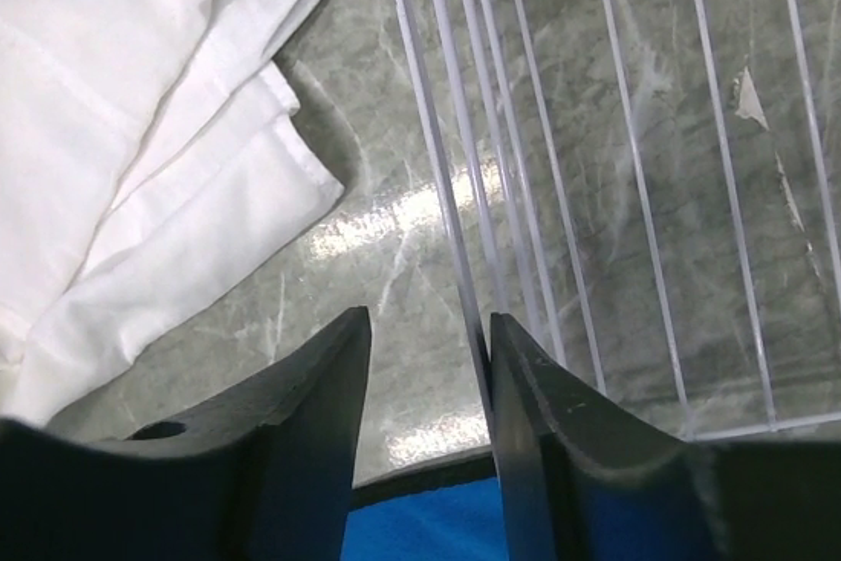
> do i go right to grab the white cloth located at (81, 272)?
no
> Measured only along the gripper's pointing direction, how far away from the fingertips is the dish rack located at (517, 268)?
around 0.08 m
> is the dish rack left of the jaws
no
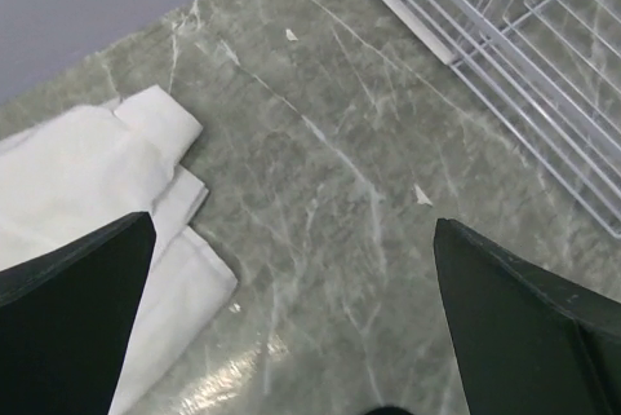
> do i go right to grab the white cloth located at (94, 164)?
no
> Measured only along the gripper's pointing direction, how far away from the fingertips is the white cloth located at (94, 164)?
around 0.17 m
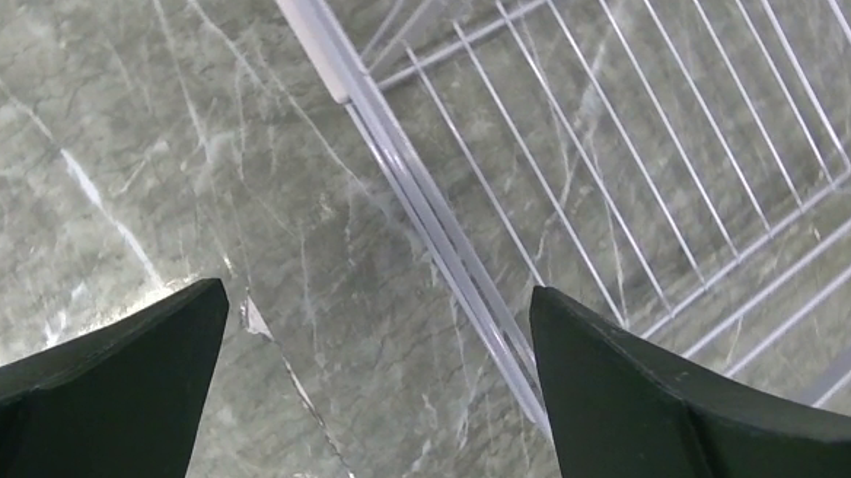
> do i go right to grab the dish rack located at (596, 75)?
yes
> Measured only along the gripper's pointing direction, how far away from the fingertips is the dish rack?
around 0.21 m
